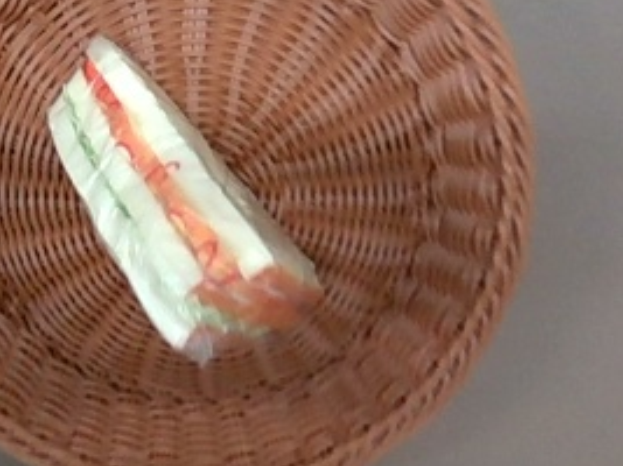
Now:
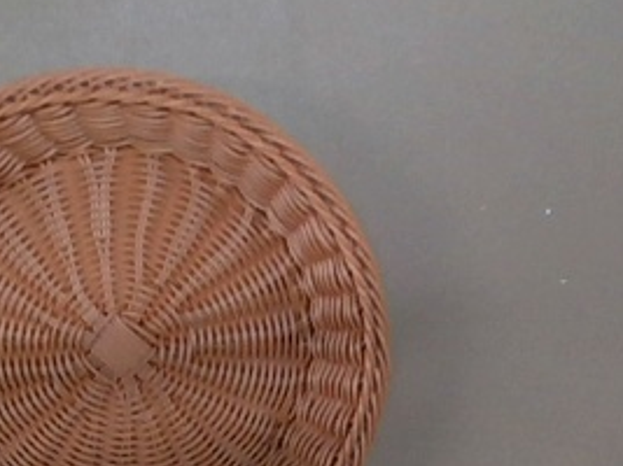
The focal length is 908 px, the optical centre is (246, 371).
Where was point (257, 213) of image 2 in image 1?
[389, 47]
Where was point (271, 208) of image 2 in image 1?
[408, 44]
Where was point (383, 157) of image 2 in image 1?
out of view
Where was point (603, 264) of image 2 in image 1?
out of view
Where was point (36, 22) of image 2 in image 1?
out of view
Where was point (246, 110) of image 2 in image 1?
out of view
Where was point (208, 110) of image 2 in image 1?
out of view
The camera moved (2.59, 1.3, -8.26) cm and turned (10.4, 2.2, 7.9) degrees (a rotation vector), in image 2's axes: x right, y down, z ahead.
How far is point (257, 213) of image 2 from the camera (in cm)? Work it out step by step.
In image 1: (389, 47)
Lens distortion: small
Without the rotation = (389, 47) rotated by (-10.4, -2.2, -7.9) degrees = (315, 211)
Disparity in x = 315 - 257 = 58 px
Pixels from centre = 315 - 246 = 69 px
Depth = (focal length * move right - pixels from centre * move ahead) / disparity = (908 * 2.59 - 69 * (-8.26)) / 58 = (2351.72 - (-569.94)) / 58 = 2921.66 / 58 = 50.4 cm
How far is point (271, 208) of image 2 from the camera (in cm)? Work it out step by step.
In image 1: (408, 44)
Lens distortion: small
Without the rotation = (408, 44) rotated by (-10.4, -2.2, -7.9) degrees = (332, 206)
Disparity in x = 332 - 271 = 61 px
Pixels from centre = 332 - 246 = 86 px
Depth = (focal length * move right - pixels from centre * move ahead) / disparity = (908 * 2.59 - 86 * (-8.26)) / 61 = (2351.72 - (-710.36)) / 61 = 3062.08 / 61 = 50.2 cm
